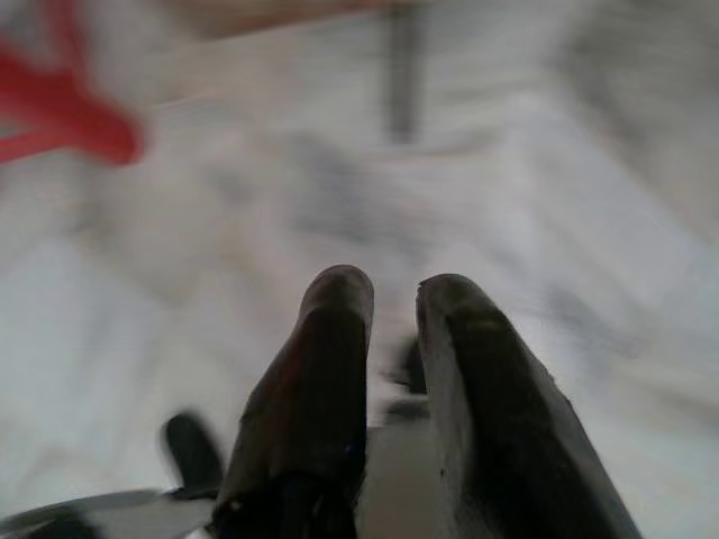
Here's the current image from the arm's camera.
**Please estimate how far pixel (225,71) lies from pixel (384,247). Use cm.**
~41.2 centimetres

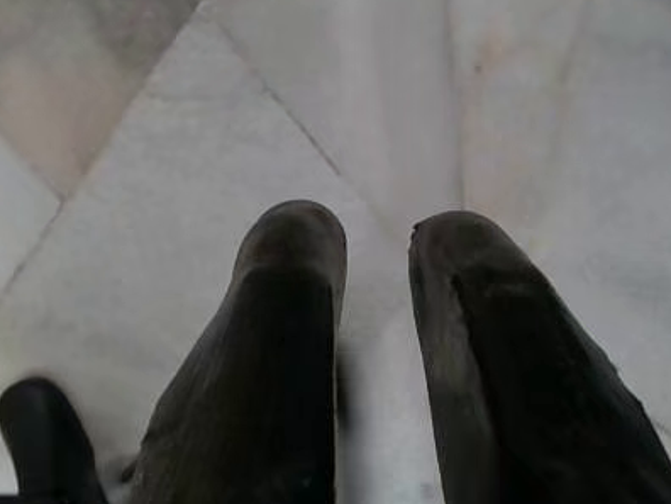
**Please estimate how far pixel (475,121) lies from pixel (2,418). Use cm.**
~53.6 centimetres

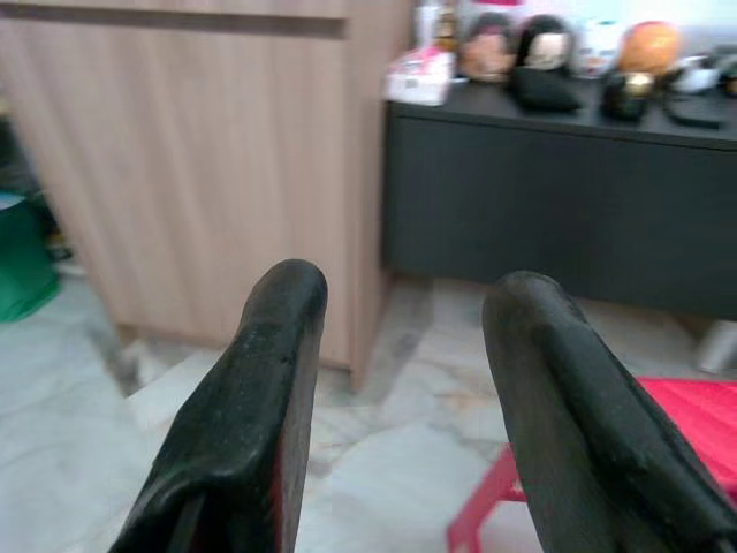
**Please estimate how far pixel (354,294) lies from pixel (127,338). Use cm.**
~60.0 centimetres

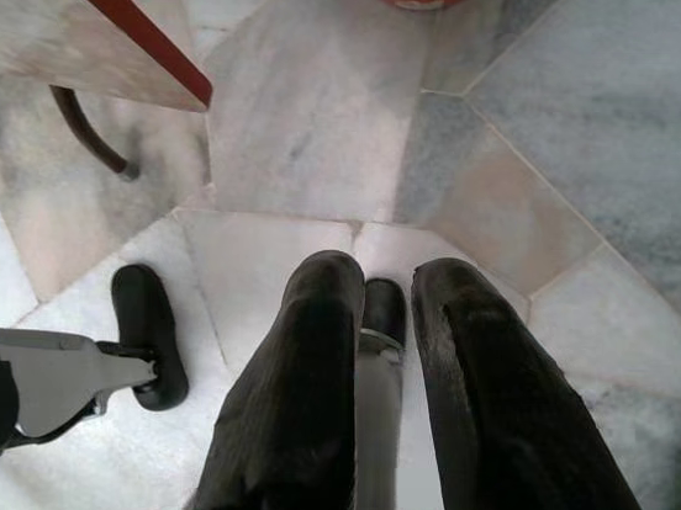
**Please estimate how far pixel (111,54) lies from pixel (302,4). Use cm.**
~42.3 centimetres

